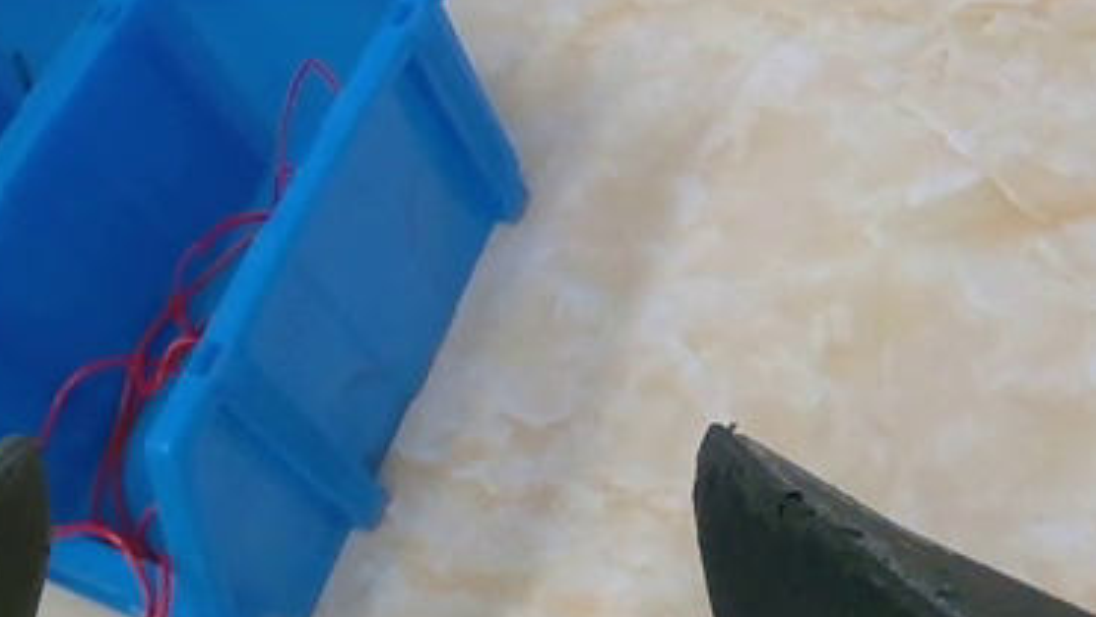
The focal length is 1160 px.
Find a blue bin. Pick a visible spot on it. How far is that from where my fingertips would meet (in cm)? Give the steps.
Where the fingertips would meet: pixel (375, 462), depth ~ 14.9 cm
Blue bin: pixel (146, 134), depth ~ 47.6 cm
Ahead = object depth - fingertip depth = 47.6 - 14.9 = 32.7 cm
Right of the fingertips ~ -10.3 cm
Down from the fingertips ~ -9.0 cm
Total distance = sqrt(ahead**2 + right**2 + down**2) = sqrt(32.7**2 + (-10.3)**2 + (-9.0)**2) = 35.4 cm
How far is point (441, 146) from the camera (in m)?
0.419
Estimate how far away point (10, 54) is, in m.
0.566
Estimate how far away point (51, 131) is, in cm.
43.9
